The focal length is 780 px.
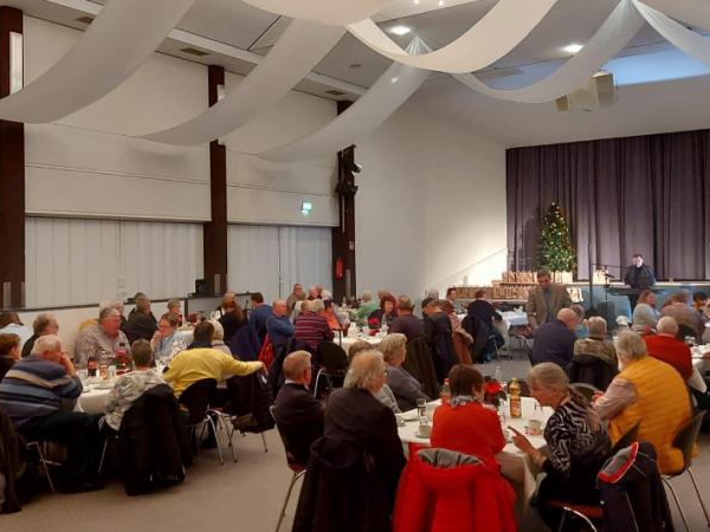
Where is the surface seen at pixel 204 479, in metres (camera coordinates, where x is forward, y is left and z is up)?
(5.71, 1.10, -1.56)

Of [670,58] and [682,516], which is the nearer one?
[682,516]

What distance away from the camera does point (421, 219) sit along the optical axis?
16868 mm

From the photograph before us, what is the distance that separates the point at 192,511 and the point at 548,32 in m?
9.05

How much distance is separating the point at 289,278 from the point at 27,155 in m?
5.70

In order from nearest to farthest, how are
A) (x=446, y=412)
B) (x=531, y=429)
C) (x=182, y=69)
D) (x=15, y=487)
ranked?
(x=446, y=412), (x=531, y=429), (x=15, y=487), (x=182, y=69)

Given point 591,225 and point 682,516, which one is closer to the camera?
point 682,516

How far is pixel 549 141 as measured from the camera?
1842cm

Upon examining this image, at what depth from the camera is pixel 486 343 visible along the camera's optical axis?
10458 mm

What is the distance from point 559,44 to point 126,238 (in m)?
7.22

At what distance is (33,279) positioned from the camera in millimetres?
10211

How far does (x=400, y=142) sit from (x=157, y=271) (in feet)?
21.1

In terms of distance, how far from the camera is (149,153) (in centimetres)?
1139

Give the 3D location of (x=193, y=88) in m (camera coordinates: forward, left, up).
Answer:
(12.18, 2.52, 2.78)

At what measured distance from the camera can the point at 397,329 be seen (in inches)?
300

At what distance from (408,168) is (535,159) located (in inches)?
162

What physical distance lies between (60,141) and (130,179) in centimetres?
123

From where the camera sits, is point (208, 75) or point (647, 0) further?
point (208, 75)

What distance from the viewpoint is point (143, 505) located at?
202 inches

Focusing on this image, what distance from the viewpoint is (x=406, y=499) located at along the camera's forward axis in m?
3.43

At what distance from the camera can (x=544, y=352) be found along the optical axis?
684cm

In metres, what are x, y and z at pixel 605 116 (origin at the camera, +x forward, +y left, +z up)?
(16.60, -5.28, 3.16)

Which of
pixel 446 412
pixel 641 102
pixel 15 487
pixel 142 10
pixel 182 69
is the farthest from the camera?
pixel 641 102
